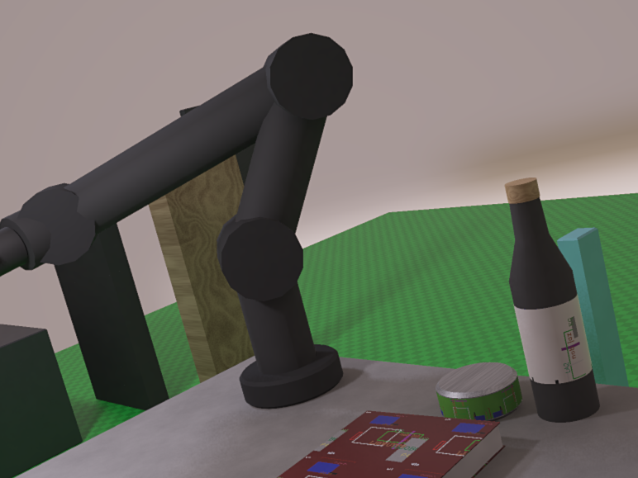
Operator: Check whether the bottle seen at (548, 313) lies at a greater depth than the surface at (175, 261). Reply YES or NO.
Robot: NO
Operator: camera to the surface at (85, 208) distance pls
(in centimetres)
Robot: 110.2 cm
Operator: Work out how far the bottle seen at (548, 313) is from the can seen at (479, 392). (in centimetres)
Robot: 11.3 cm
Operator: In three-dimensional space, how far apart are the surface at (341, 54) and the surface at (85, 208), in centimetres?
Robot: 38.6 cm
Operator: The can seen at (479, 392) is how far from the camera, in centimetres?
Robot: 84.6 cm
Operator: Between the surface at (613, 366) and the surface at (345, 408), what's the distance, in centimetres?
Robot: 107.7 cm
